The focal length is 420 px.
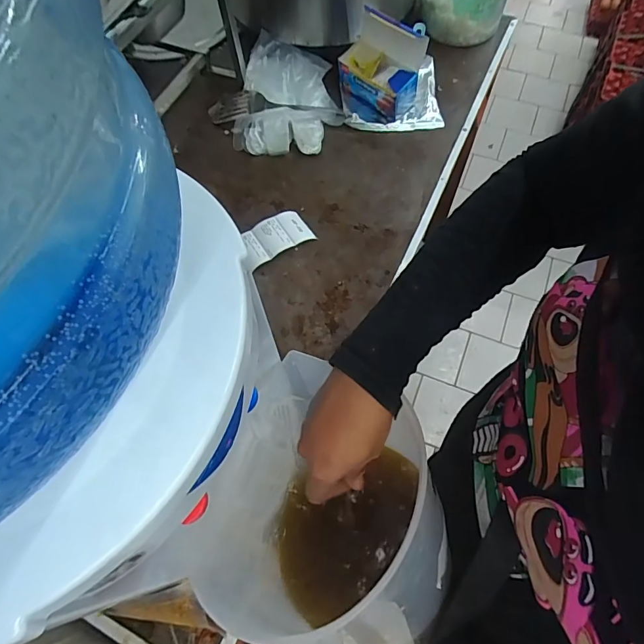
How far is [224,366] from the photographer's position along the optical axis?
9.20 inches

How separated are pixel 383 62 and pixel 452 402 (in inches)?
36.57

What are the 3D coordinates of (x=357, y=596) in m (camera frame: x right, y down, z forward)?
(0.034, 0.262, 0.411)

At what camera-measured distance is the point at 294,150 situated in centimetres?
70.8

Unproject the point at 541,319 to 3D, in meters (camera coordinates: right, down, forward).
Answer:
(0.135, -0.002, 0.255)

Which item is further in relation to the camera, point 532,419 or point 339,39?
point 339,39

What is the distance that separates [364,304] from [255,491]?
0.914 ft

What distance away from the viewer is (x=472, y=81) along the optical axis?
0.767 meters

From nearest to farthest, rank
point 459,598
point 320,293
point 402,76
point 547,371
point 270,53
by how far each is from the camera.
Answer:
point 547,371, point 459,598, point 320,293, point 402,76, point 270,53

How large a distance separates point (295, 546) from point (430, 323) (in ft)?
0.892

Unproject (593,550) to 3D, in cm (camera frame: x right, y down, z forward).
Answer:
(12.2, 10.3, 18.9)

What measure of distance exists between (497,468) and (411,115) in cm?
64.8

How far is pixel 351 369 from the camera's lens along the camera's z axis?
30.5 cm

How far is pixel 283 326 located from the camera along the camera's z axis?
0.585 m

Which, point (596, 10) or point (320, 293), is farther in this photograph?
point (596, 10)

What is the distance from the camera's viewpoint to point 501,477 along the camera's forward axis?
0.829ft

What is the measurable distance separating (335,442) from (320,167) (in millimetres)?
513

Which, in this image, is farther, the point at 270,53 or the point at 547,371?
the point at 270,53

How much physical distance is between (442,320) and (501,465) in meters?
0.122

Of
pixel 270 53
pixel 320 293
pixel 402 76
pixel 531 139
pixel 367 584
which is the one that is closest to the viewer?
pixel 367 584

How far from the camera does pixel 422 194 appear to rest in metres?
0.666

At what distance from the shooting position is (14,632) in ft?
0.598

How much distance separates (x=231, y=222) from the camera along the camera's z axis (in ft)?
0.901
